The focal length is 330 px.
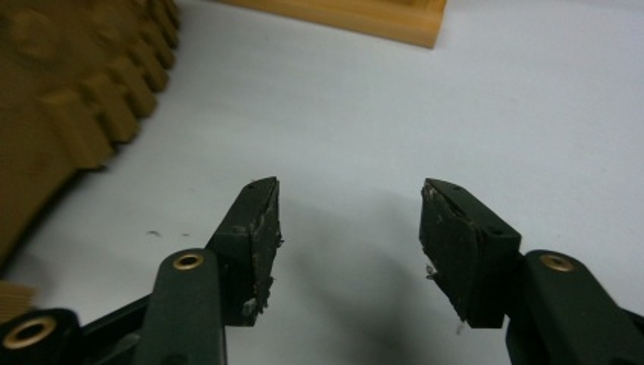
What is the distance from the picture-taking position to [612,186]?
0.447 ft

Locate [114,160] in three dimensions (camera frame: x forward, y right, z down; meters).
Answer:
(0.143, -0.090, -0.009)

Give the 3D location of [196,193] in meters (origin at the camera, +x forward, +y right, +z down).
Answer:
(0.134, -0.051, 0.005)

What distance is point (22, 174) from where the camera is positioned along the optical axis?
4.14 inches

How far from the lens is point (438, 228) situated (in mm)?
84

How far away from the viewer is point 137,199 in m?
0.132

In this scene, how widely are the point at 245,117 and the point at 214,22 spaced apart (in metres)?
0.086

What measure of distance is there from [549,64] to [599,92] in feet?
0.091

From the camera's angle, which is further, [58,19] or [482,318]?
[58,19]

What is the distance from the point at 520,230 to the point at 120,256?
149 mm

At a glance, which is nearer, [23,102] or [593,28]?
[23,102]

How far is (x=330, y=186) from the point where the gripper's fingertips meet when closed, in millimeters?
25

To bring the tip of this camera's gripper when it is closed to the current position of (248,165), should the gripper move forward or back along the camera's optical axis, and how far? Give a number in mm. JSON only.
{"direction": "forward", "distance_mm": 29}

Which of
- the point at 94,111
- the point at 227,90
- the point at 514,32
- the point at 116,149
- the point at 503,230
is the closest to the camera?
the point at 503,230

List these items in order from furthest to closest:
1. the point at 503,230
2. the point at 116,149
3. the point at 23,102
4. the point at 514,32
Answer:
the point at 514,32 → the point at 116,149 → the point at 23,102 → the point at 503,230

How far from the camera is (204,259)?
0.214 feet

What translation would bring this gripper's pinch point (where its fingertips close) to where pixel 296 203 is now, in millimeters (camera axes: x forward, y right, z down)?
(19, -19, 2)

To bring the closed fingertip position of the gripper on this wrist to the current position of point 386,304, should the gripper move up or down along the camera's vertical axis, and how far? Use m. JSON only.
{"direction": "down", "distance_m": 0.035}

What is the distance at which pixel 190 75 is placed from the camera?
174 millimetres

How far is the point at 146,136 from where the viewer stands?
0.151 metres

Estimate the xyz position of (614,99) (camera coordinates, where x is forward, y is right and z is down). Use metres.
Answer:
(0.164, 0.147, -0.041)

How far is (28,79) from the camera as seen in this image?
0.098 meters

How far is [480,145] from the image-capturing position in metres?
0.148

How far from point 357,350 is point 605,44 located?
21.9 cm

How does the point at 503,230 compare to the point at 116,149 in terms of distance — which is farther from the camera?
the point at 116,149

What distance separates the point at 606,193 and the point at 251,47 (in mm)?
184

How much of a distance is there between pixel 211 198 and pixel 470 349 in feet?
0.347
